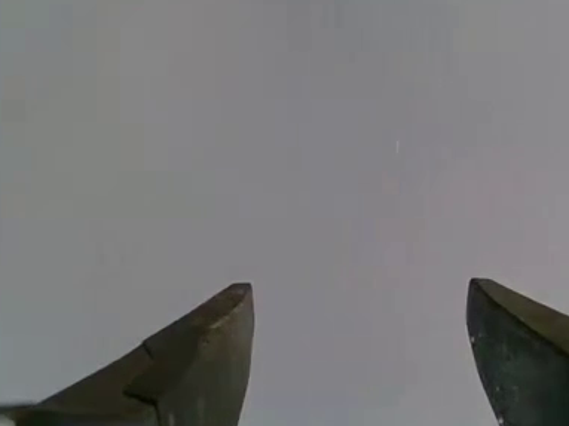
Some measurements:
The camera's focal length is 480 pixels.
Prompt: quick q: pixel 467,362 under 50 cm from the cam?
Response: Yes.

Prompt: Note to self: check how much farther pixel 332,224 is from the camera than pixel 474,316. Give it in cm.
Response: 15 cm farther.

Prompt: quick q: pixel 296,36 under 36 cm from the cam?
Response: Yes.

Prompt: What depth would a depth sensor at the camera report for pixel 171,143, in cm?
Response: Approximately 27 cm.

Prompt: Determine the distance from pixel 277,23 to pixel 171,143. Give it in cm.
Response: Best guess: 9 cm.

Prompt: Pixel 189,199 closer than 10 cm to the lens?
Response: No.

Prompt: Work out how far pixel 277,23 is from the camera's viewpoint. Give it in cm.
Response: It's about 29 cm away.

